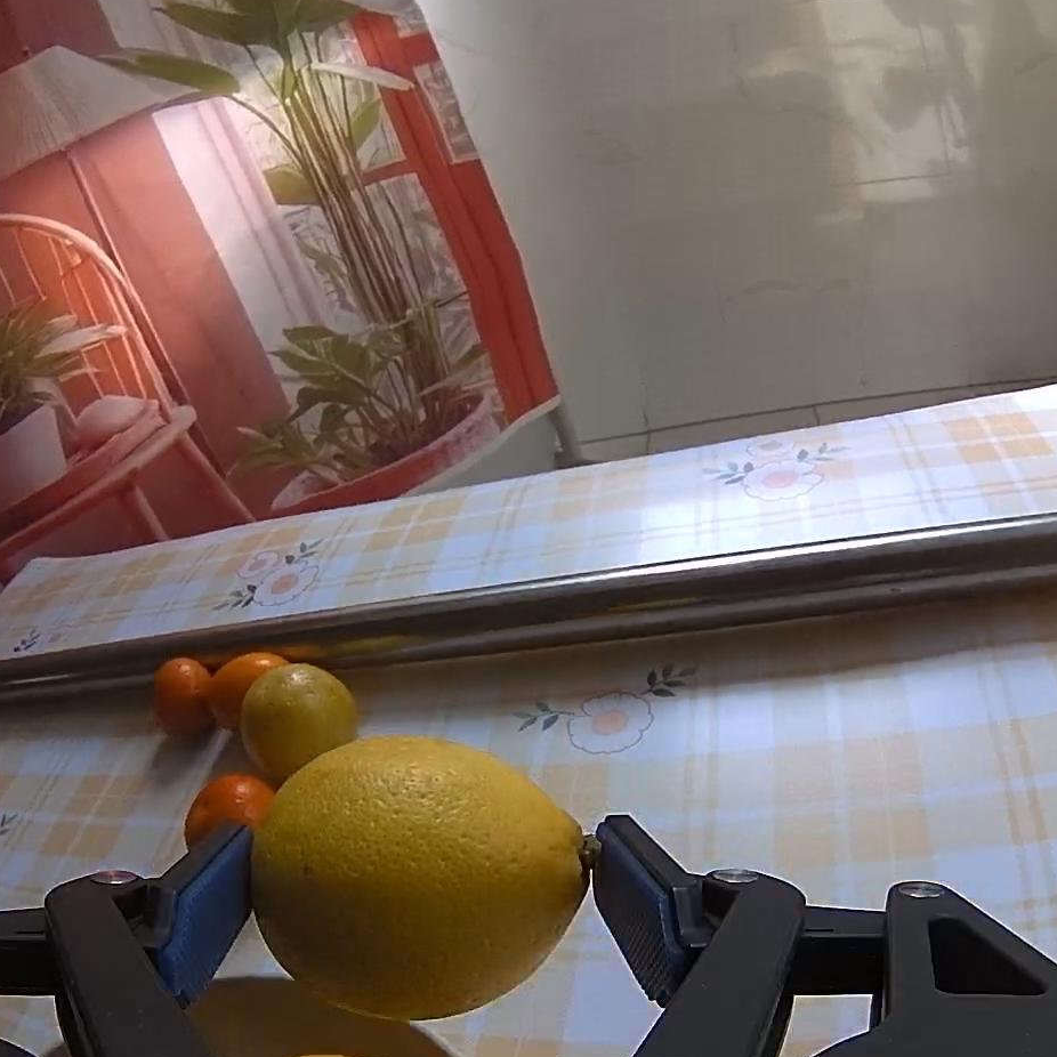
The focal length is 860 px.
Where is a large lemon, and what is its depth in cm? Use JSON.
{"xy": [420, 873], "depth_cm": 12.0}
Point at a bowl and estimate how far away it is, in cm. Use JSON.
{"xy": [283, 1016], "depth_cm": 23.0}
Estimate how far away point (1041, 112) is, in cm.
86.4
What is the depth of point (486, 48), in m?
1.06
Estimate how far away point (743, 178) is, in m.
1.11
